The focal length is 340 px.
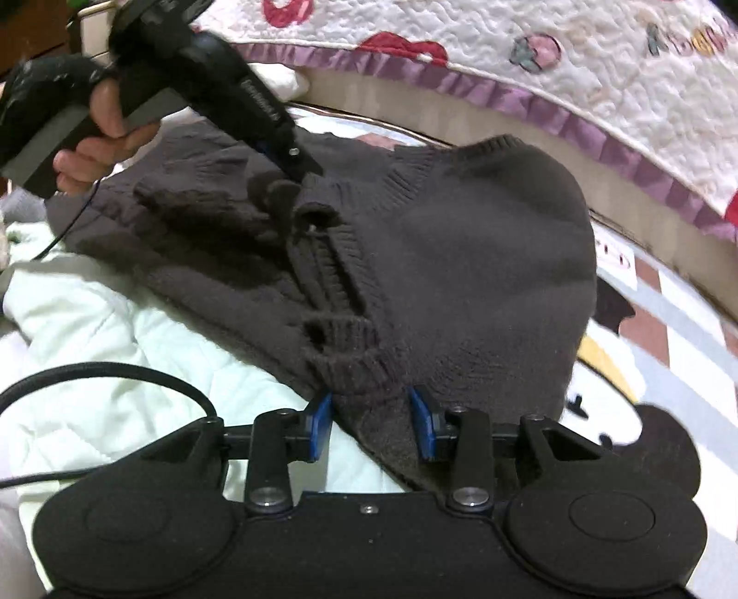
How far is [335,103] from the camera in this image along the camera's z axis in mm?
590

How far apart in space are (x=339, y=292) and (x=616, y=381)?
23.3 centimetres

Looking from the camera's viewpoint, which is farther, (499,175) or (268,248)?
(499,175)

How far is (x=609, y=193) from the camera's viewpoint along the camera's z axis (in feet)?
1.305

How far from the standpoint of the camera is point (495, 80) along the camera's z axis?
1.300ft

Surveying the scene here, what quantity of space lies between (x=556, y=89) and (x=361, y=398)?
19.06 inches

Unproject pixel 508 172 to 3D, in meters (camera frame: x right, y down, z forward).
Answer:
(0.113, -0.119, 0.250)

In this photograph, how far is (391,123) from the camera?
554 mm

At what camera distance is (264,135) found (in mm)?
164

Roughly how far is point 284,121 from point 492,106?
40.5 cm

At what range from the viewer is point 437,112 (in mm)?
493

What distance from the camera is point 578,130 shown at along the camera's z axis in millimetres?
368

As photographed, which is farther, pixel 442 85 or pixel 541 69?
pixel 442 85

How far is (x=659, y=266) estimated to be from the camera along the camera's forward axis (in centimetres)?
36.1

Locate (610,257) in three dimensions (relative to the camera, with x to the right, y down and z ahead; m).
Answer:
(0.294, -0.073, 0.347)

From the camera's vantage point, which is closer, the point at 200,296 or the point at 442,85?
the point at 200,296

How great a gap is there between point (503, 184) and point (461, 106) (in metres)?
0.315
